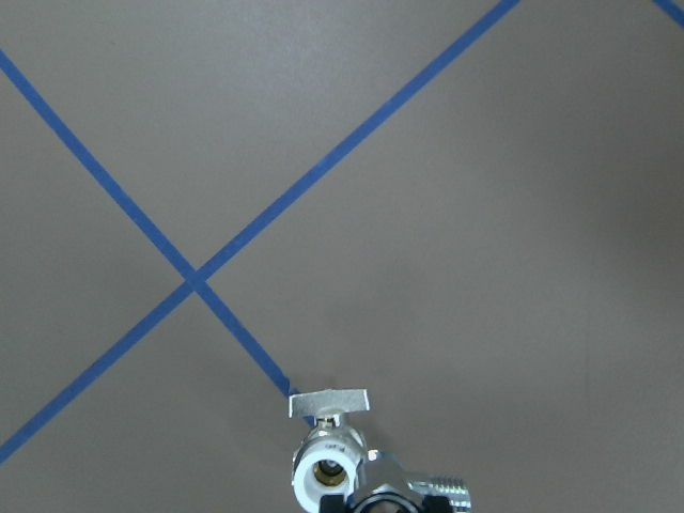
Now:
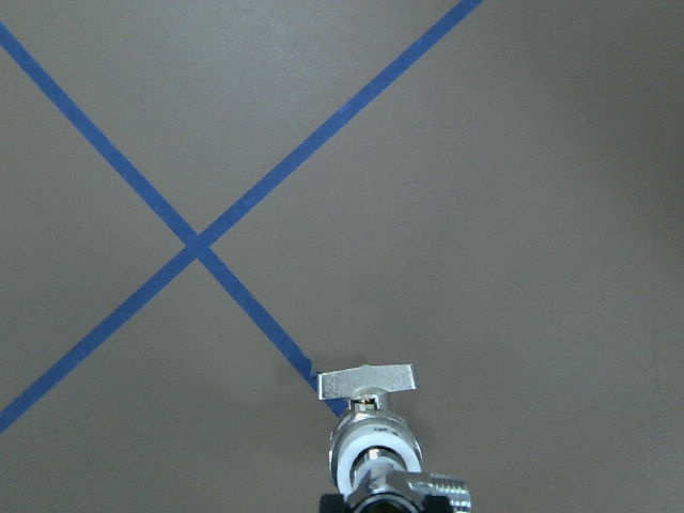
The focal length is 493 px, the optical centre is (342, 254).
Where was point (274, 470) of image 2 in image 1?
[257, 471]
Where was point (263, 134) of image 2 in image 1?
[252, 184]
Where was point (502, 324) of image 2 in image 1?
[453, 351]
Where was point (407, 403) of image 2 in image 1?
[369, 417]
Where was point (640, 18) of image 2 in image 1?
[584, 81]
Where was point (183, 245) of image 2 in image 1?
[183, 279]
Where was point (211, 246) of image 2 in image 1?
[206, 280]
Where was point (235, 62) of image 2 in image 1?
[229, 121]
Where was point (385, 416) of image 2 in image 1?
[339, 433]
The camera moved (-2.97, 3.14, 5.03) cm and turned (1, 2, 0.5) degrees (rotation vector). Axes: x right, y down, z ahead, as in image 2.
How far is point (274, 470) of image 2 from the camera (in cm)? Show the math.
Match in image 1: (257, 471)
Lens distortion: small
Corrected for the turn = (257, 471) rotated by (-1, -2, -0.5) degrees = (240, 484)
Disparity in x = 240 - 274 = -34 px
Pixels from centre = 240 - 342 = -102 px
Depth = (focal length * move right - pixels from centre * move ahead) / disparity = (493 * (-2.97) - (-102) * 5.03) / (-34) = (-1464.21 - (-513.06)) / (-34) = -951.15 / (-34) = 28.0 cm
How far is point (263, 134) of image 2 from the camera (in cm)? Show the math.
Match in image 1: (252, 184)
Lens distortion: small
Corrected for the turn = (252, 184) rotated by (-1, -2, -0.5) degrees = (234, 193)
Disparity in y = 193 - 134 = 59 px
Pixels from centre = 193 - 254 = -61 px
Depth = (focal length * move down - pixels from centre * move ahead) / disparity = (493 * 3.14 - (-61) * 5.03) / 59 = (1548.02 - (-306.83)) / 59 = 1854.85 / 59 = 31.4 cm
